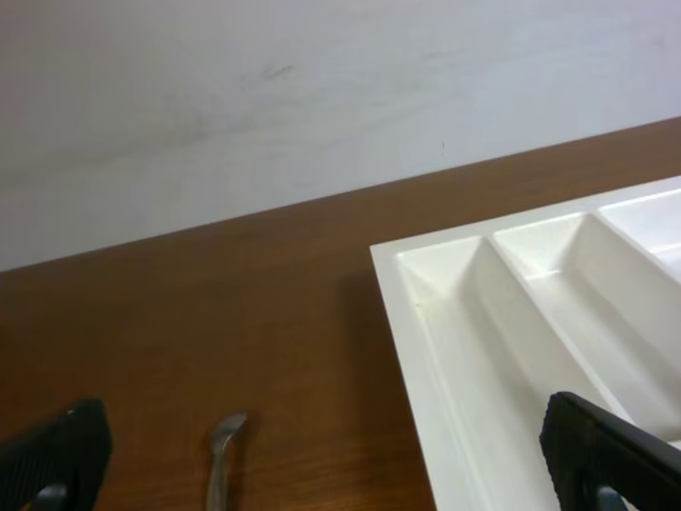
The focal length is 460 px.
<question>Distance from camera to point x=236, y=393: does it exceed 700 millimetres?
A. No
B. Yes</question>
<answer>A</answer>
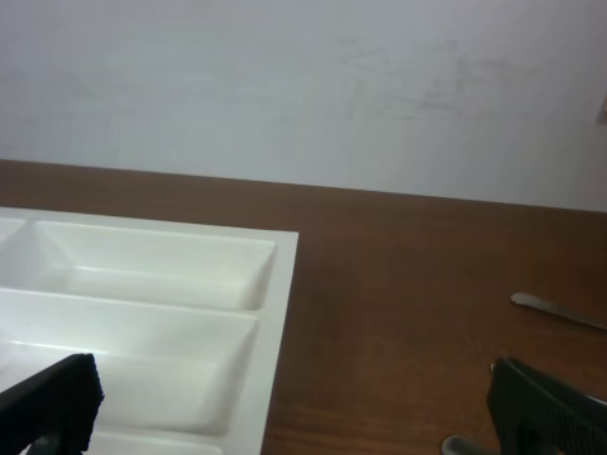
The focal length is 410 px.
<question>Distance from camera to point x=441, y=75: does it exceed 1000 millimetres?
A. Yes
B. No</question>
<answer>B</answer>
